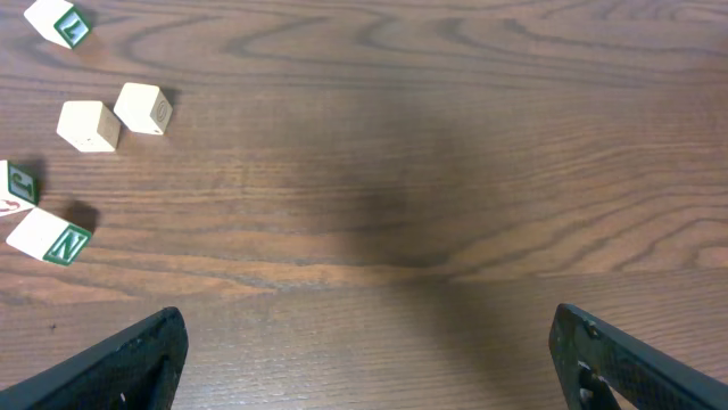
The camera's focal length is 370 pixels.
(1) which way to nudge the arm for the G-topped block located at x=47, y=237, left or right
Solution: Left.
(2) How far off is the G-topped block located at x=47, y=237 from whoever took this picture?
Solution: Approx. 26.1 cm.
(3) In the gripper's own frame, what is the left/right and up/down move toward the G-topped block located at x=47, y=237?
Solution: Left by 22.5 cm / down by 5.9 cm.
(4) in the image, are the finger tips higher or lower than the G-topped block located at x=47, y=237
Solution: Lower.
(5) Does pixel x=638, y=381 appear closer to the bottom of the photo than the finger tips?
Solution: Yes.
